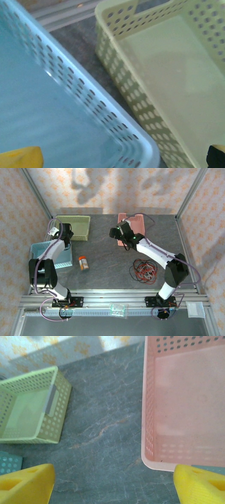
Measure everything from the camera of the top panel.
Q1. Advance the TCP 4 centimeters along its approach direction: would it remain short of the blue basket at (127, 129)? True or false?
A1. true

